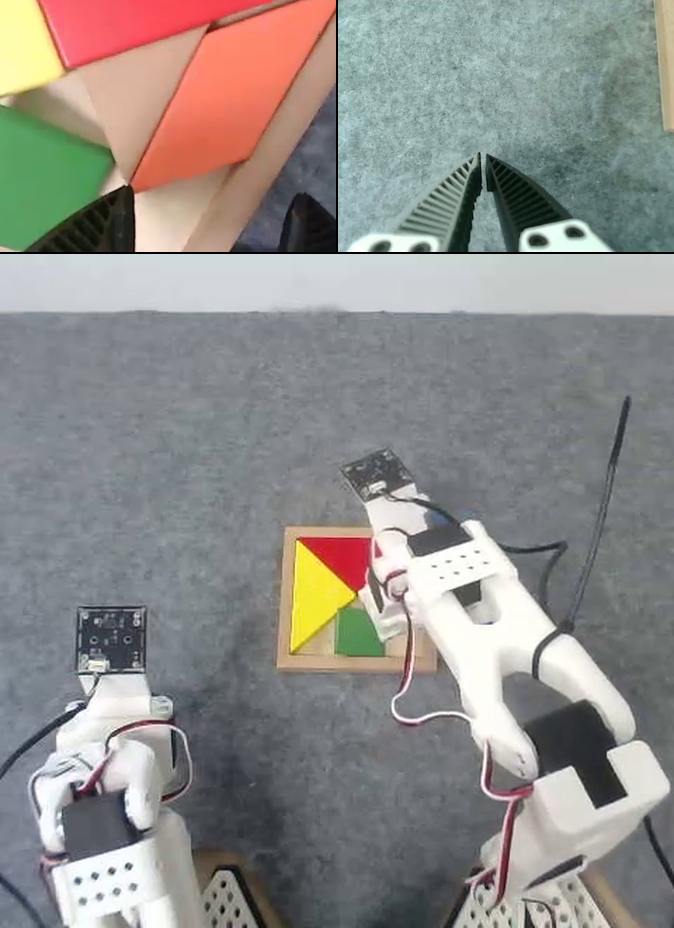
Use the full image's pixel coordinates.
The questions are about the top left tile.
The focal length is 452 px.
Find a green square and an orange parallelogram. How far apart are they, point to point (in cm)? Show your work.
Green square: at (15, 182), depth ≈ 12.4 cm
Orange parallelogram: at (240, 82), depth ≈ 11.6 cm
Offset in the image plane ≈ 6.6 cm
Depth offset = 12.4 - 11.6 = 0.8 cm
Distance = sqrt(offset in the image plane^2 + depth offset^2) = sqrt(6.6^2 + 0.8^2) = 6.6 cm
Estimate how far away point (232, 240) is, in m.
0.13
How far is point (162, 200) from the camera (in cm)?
13.3
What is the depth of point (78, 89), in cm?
12.3
